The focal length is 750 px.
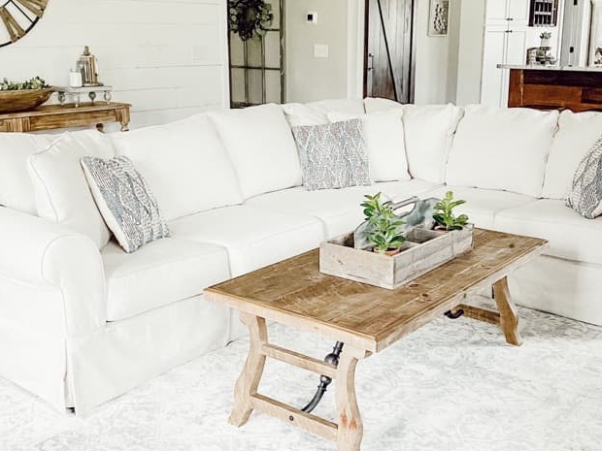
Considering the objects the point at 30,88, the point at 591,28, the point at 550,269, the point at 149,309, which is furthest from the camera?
the point at 591,28

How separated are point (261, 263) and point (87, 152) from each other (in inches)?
34.3

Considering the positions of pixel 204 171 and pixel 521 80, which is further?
pixel 521 80

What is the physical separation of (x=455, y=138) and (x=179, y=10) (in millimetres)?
2902

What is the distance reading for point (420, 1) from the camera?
7.82m

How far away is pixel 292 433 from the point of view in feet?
8.37

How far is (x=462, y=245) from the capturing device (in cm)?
293

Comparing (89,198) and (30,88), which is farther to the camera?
(30,88)

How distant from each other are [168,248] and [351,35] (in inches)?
174

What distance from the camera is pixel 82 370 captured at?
2647mm

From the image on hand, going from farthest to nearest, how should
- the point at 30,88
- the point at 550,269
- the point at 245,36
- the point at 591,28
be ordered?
1. the point at 591,28
2. the point at 245,36
3. the point at 30,88
4. the point at 550,269

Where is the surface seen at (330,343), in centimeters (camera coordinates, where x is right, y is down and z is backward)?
(13, 51, -328)

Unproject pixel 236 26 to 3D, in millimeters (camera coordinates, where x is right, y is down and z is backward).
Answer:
(-682, -2106, -7898)

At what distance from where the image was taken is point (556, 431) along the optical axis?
8.36 ft

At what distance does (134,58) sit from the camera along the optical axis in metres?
5.90

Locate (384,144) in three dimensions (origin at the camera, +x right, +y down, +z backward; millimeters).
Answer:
(497, -477, -4416)

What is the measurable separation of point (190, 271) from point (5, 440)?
877mm

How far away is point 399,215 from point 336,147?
122 centimetres

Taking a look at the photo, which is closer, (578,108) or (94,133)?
(94,133)

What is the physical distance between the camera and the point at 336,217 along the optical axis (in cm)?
364

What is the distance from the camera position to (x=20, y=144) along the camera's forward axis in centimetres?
312

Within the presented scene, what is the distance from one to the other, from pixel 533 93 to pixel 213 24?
280cm

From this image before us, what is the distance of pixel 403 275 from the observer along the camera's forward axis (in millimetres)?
2593
